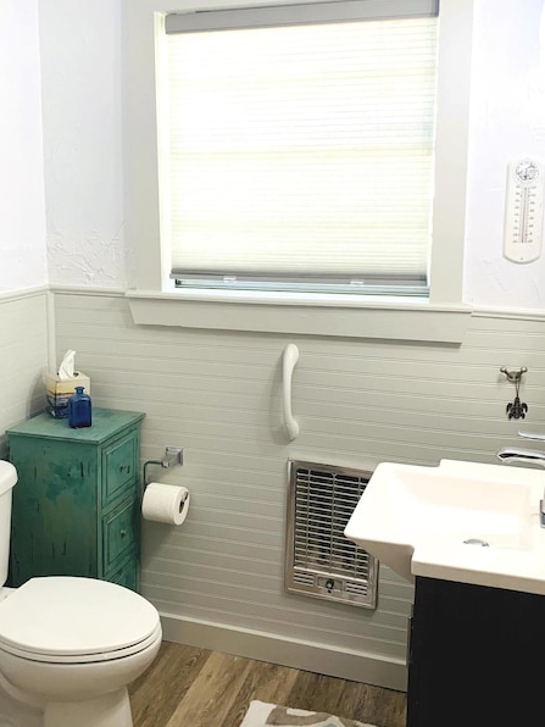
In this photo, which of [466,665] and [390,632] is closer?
[466,665]

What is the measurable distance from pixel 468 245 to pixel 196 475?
1.15 m

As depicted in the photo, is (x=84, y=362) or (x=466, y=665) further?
(x=84, y=362)

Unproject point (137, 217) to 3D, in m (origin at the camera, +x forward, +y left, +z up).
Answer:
(2.59, 0.44, 0.48)

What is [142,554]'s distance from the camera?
2.82 meters

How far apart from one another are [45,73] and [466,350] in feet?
5.34

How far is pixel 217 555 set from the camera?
108 inches

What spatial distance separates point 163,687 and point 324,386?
3.53 ft

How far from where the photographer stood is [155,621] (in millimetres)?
2139

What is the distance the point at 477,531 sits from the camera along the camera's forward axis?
194 centimetres

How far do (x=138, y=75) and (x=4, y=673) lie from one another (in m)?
1.77

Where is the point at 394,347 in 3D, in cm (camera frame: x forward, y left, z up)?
(244, -37, 5)

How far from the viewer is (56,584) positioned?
7.48 feet

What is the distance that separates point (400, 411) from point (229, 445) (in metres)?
0.57

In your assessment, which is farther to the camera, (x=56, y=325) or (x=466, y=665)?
(x=56, y=325)

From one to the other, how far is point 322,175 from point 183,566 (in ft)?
4.58

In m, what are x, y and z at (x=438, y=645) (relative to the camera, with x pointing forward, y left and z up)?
(1.59, -0.32, -0.54)

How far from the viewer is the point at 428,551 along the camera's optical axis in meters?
1.61

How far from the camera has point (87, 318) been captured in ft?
8.97

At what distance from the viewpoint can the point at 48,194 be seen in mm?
2676

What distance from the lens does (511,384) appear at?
235cm
